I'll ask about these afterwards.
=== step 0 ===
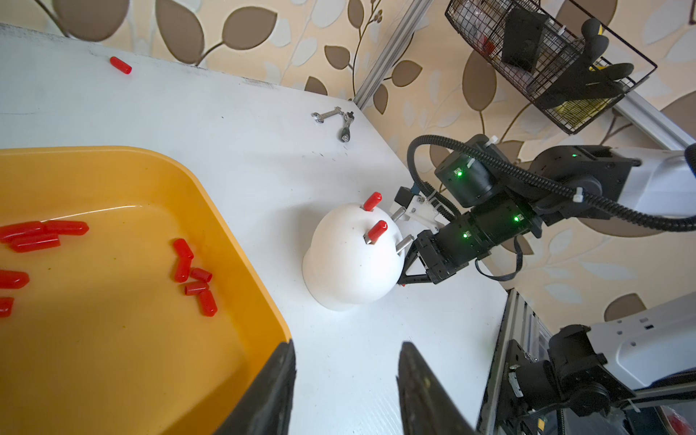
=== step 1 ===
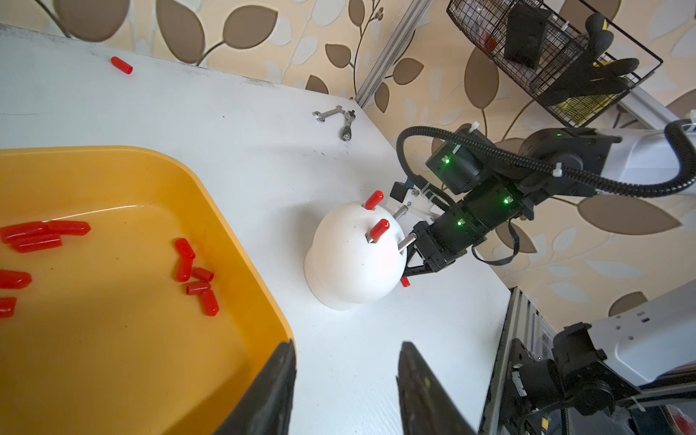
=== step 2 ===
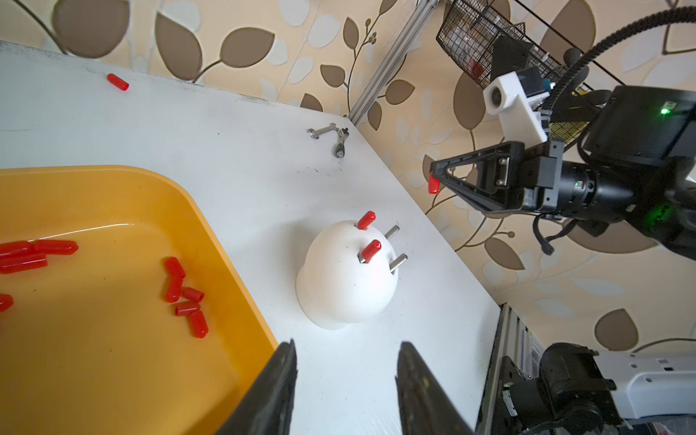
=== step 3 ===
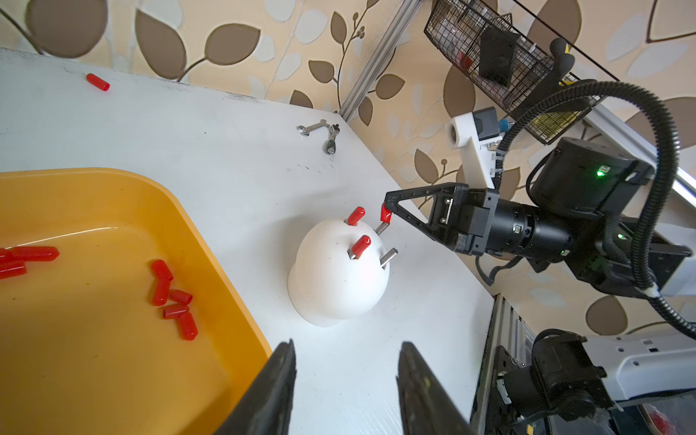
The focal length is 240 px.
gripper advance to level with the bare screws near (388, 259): 16.2 centimeters
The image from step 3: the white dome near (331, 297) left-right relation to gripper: Left
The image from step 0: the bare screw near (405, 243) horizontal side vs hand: Right
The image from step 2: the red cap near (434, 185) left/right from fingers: Right 10.1 centimeters
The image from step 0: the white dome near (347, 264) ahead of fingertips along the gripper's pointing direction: 14.2 centimeters
